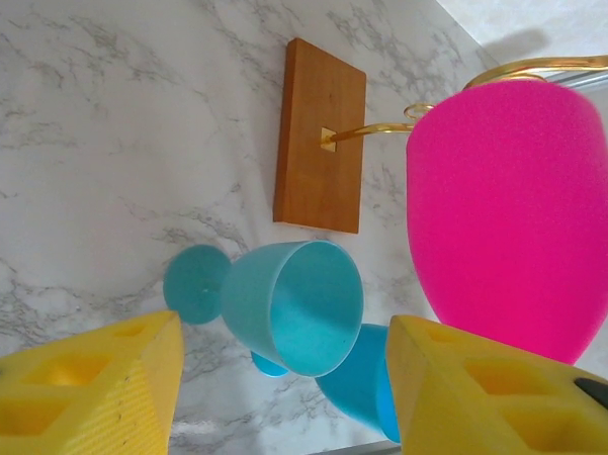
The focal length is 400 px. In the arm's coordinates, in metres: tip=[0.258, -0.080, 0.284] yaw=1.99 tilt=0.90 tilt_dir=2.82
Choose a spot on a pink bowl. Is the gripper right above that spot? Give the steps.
Pink bowl: pixel (508, 157)
Spot straight below the gripper: (62, 274)
Offset right in the picture: about 0.093 m
Offset up in the picture: about 0.055 m
Picture right, in the arm's axes = (cos(yaw), sin(yaw)) = (cos(1.99), sin(1.99)) = (-0.407, 0.913)
Picture up, in the arm's axes = (-sin(yaw), cos(yaw)) = (-0.913, -0.407)
Move = offset right * picture right + offset up * picture up = 0.093 * (-0.407, 0.913) + 0.055 * (-0.913, -0.407) = (-0.088, 0.063) m
Target = tip + move = (0.258, -0.080) + (-0.088, 0.063) = (0.170, -0.017) m
Length of the move = sqrt((-0.088)^2 + 0.063^2) = 0.108 m
Lined up (within 0.02 m)? 0.108 >= 0.02, so no
